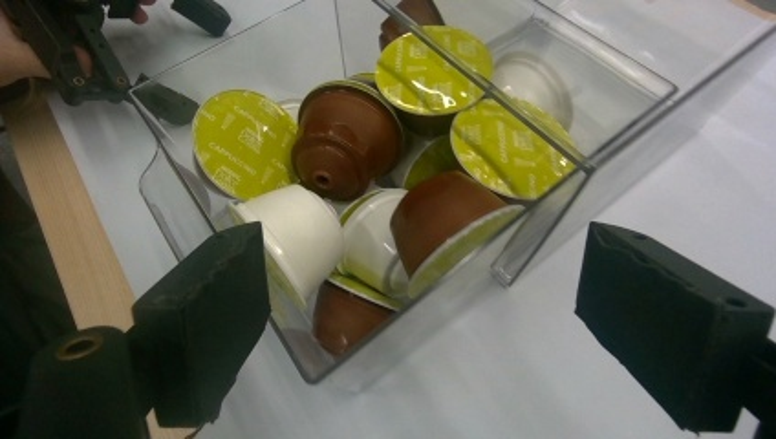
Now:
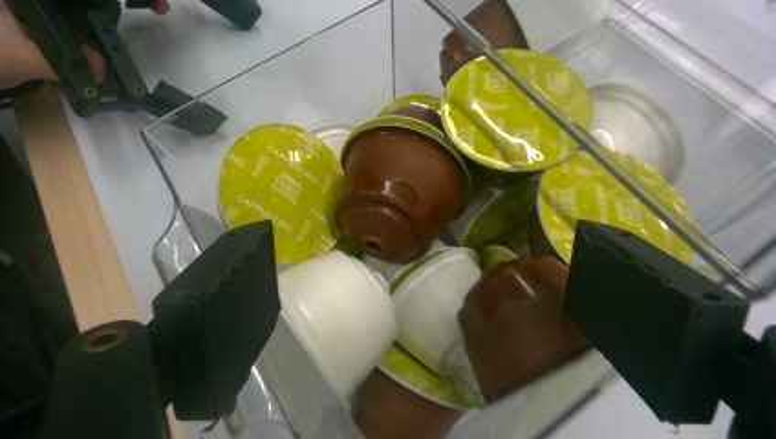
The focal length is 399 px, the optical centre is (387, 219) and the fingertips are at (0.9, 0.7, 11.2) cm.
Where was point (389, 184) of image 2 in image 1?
[333, 127]
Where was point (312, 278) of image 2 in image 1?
[273, 203]
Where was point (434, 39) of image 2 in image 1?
[374, 27]
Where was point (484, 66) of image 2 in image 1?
[409, 40]
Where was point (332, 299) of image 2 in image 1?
[289, 217]
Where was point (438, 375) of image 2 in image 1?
[383, 293]
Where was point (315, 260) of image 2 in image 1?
[275, 191]
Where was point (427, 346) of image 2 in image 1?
[372, 266]
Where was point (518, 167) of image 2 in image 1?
[436, 111]
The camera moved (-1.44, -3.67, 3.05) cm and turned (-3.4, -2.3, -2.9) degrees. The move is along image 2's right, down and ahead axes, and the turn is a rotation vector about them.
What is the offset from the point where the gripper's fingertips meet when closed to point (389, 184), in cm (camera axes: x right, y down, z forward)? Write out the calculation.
In image 1: (333, 127)
Lens distortion: small
Without the rotation = (333, 127) rotated by (3.4, 2.3, 2.9) degrees = (354, 100)
Parallax in y = 100 - 184 = -84 px
Pixels from centre = 100 - 219 = -119 px
Depth = (focal length * move down - pixels from centre * move ahead) / parallax = (399 * (-3.67) - (-119) * 3.05) / (-84) = (-1464.33 - (-362.95)) / (-84) = -1101.38 / (-84) = 13.1 cm
Right of the camera = (x - centre x) * depth / focal length = (389 - 387) * 13.1 / 399 = 0.1 cm
Down from the camera = (y - centre y) * depth / focal length = (184 - 219) * 13.1 / 399 = -1.1 cm
From the fingertips = (right, down, depth) - fingertips = (0.1, -1.1, 13.1) - (0.9, 0.7, 11.2) = (-0.8, -1.8, 1.9) cm
Is that point where the fingertips would close? no
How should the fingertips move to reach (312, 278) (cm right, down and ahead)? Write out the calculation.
In image 1: (273, 203)
Lens distortion: small
Without the rotation = (273, 203) rotated by (3.4, 2.3, 2.9) degrees = (291, 174)
Parallax in y = 174 - 278 = -104 px
Pixels from centre = 174 - 219 = -45 px
Depth = (focal length * move down - pixels from centre * move ahead) / parallax = (399 * (-3.67) - (-45) * 3.05) / (-104) = (-1464.33 - (-137.25)) / (-104) = -1327.08 / (-104) = 12.8 cm
Right of the camera = (x - centre x) * depth / focal length = (312 - 387) * 12.8 / 399 = -2.4 cm
Down from the camera = (y - centre y) * depth / focal length = (278 - 219) * 12.8 / 399 = 1.9 cm
From the fingertips = (right, down, depth) - fingertips = (-2.4, 1.9, 12.8) - (0.9, 0.7, 11.2) = (-3.3, 1.2, 1.6) cm
Is that point where the fingertips would close? maybe
